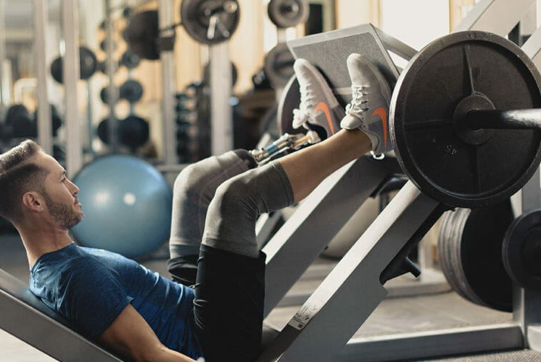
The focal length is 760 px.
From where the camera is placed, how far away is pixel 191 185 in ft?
6.96

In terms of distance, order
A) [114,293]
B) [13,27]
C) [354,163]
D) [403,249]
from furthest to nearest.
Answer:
[13,27] > [354,163] > [403,249] > [114,293]

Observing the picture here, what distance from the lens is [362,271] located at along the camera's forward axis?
1.95m

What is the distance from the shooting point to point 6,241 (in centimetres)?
561

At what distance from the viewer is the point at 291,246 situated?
230 cm

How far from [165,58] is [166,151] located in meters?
0.74

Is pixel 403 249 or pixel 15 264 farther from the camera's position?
pixel 15 264

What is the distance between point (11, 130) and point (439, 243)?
5.00 m

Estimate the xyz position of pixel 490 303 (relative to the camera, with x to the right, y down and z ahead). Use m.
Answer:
(0.78, 0.43, 2.67)

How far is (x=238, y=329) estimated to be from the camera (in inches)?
73.2

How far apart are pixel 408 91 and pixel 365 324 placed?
1485mm

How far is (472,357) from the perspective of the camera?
2.56m

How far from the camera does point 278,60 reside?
16.7ft

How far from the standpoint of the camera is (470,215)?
265cm

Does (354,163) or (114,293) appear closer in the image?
(114,293)

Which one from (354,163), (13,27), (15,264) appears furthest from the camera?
(13,27)

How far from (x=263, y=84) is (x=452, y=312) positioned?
3.63m

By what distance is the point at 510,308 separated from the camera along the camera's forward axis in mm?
2705

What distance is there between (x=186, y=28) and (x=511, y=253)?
2948 millimetres

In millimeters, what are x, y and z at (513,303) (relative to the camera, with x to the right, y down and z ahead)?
(867, 435, 2685)

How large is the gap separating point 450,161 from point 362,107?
0.27 metres

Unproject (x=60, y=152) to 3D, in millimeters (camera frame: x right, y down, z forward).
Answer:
(-1922, -261, 6971)
